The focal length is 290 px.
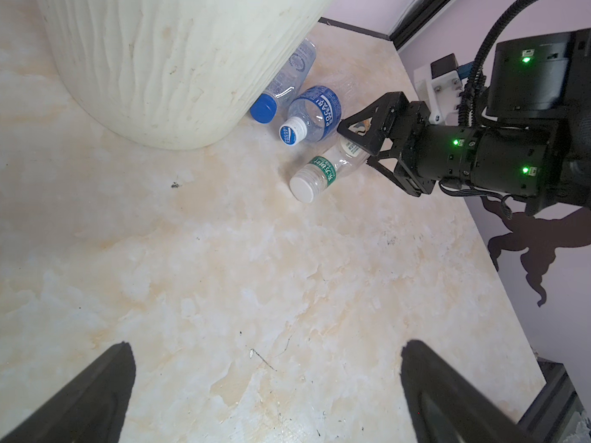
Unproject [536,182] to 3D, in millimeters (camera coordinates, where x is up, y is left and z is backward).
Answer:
(31, -194, -253)

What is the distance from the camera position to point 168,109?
23.2cm

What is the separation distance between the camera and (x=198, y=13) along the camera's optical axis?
0.503 feet

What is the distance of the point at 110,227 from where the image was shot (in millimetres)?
249

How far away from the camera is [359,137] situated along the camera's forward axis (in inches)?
13.12

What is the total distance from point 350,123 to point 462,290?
345mm

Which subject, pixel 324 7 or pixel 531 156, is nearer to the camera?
pixel 324 7

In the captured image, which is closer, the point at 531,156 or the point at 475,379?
the point at 531,156

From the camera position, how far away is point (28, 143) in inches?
8.96

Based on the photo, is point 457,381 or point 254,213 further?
point 254,213

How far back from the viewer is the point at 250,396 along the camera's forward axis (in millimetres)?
283

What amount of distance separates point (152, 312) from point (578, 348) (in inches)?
29.19

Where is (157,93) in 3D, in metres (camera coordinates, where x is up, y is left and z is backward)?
(0.096, 0.111, -0.211)

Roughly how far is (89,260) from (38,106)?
14.8 centimetres

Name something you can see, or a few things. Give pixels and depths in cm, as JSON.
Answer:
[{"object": "green-labelled bottle", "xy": [324, 168], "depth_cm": 36.3}]

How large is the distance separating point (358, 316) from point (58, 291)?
0.323 meters

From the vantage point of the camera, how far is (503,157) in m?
0.267

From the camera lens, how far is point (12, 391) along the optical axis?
19.1 centimetres
